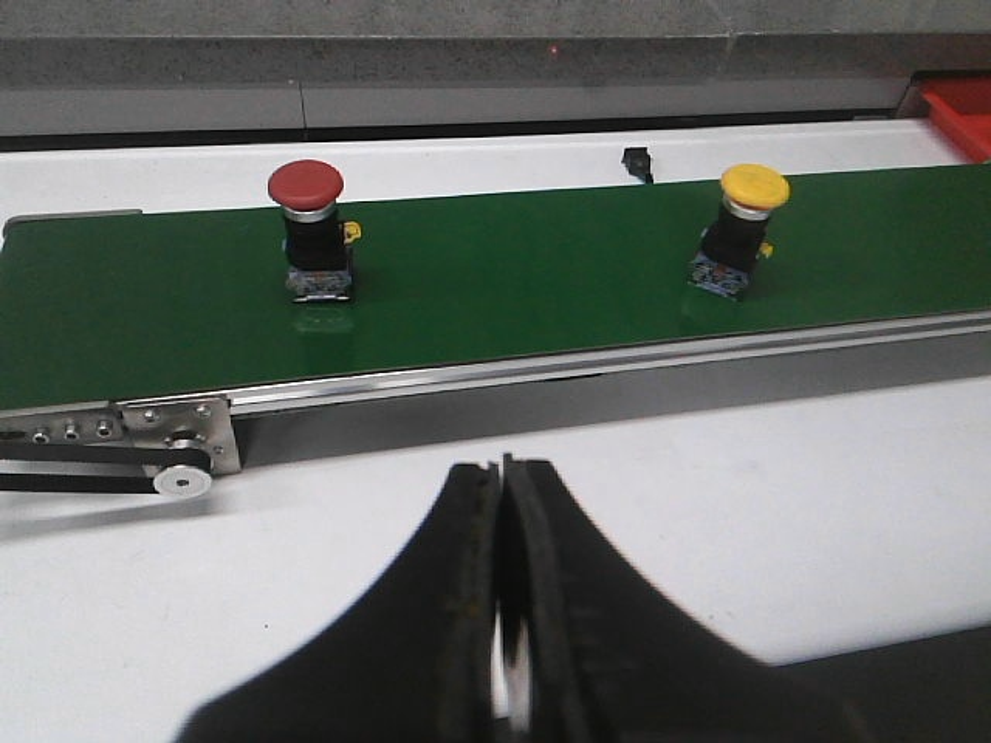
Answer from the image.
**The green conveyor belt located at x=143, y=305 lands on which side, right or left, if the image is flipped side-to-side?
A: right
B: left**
A: right

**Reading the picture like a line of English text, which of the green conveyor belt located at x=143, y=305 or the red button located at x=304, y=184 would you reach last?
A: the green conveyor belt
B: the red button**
B: the red button

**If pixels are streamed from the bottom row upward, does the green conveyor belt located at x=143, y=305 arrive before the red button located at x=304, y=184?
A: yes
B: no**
A: yes

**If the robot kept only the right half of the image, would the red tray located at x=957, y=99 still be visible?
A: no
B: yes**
B: yes

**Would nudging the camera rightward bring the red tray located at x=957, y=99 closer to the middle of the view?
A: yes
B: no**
A: yes

